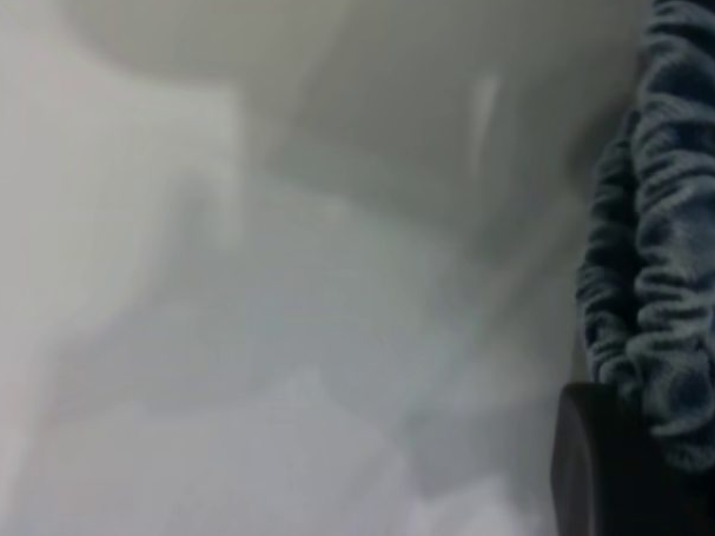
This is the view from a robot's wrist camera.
What distance is the surface at x=410, y=276 from the camera at?
A. 0.157 metres B. 0.074 metres

A

Is the surface at x=525, y=478 located more distant from the camera compared to the surface at x=283, y=214?
A. Yes B. No

A

If you measured from the camera, would the surface at x=555, y=375 or the surface at x=51, y=20 be closer?
A. the surface at x=51, y=20 B. the surface at x=555, y=375

A

distance camera the surface at x=242, y=335
A. 0.071 metres B. 0.154 metres

B

Is the separation between the surface at x=551, y=429 and the camera under 0.08 metres?
A. Yes B. No

B

